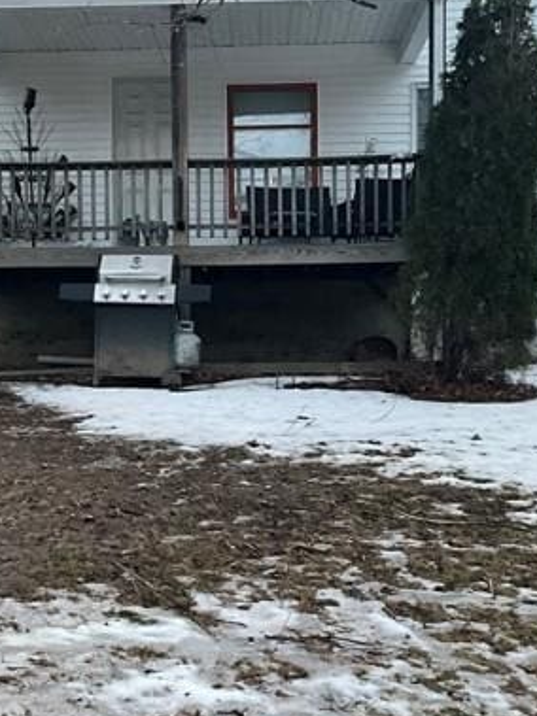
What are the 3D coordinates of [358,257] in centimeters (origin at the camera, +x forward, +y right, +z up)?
(1033, 86, 96)

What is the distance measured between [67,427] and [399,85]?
7.15 metres

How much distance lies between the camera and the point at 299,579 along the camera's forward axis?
14.2ft

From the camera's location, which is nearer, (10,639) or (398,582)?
(10,639)

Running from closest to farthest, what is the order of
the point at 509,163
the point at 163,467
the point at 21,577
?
the point at 21,577 < the point at 163,467 < the point at 509,163

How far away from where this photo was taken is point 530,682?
3312mm

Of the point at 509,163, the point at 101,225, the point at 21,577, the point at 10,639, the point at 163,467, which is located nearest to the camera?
the point at 10,639

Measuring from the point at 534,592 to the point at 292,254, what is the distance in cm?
649

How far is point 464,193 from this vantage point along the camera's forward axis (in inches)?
375

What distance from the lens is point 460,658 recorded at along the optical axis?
11.5 feet

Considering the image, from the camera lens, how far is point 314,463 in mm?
6669

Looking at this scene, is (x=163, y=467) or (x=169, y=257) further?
(x=169, y=257)

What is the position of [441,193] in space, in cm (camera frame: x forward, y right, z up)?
(965, 154, 147)

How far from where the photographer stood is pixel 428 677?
3.32 m

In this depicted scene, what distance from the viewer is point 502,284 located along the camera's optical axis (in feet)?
31.0

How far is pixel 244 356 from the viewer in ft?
40.7

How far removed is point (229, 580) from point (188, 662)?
926 millimetres

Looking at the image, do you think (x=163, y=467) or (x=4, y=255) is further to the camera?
(x=4, y=255)

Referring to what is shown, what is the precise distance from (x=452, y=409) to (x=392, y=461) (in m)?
1.97

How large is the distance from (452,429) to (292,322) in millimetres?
4939

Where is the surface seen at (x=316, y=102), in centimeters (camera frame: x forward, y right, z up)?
(1302, 57, 309)

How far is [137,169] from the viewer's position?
10527mm

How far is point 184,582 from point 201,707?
1.23 metres
